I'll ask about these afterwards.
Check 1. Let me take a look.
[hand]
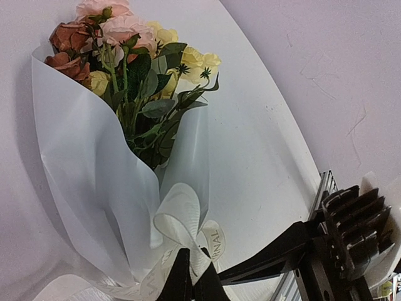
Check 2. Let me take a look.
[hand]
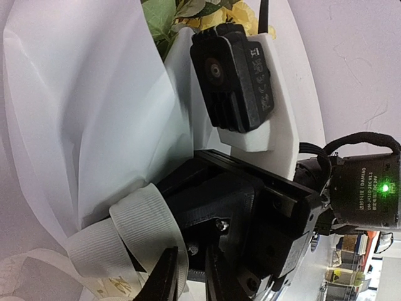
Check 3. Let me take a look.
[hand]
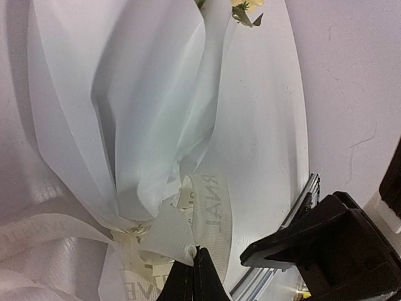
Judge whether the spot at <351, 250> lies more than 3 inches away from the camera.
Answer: yes
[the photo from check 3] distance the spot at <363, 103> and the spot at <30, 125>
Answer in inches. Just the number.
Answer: 27.8
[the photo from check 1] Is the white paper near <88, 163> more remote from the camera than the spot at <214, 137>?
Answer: no
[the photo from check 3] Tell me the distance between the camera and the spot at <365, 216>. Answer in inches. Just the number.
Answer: 4.6
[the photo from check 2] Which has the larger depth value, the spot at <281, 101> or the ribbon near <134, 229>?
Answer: spot at <281, 101>
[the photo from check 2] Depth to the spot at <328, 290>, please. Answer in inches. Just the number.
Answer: 36.0
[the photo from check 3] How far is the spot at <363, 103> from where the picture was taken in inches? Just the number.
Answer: 18.7
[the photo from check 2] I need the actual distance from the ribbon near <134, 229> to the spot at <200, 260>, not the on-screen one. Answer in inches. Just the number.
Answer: 1.7
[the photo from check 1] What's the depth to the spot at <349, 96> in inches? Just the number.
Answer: 20.2
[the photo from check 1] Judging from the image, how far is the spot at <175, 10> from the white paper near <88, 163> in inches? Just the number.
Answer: 16.9
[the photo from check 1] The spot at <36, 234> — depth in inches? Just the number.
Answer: 5.6
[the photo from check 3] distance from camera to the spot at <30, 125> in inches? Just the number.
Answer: 4.4
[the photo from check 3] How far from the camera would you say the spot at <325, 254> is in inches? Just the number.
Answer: 5.1
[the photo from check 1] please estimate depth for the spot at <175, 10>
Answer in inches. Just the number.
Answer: 16.3
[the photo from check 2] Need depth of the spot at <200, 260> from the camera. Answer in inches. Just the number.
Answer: 4.0
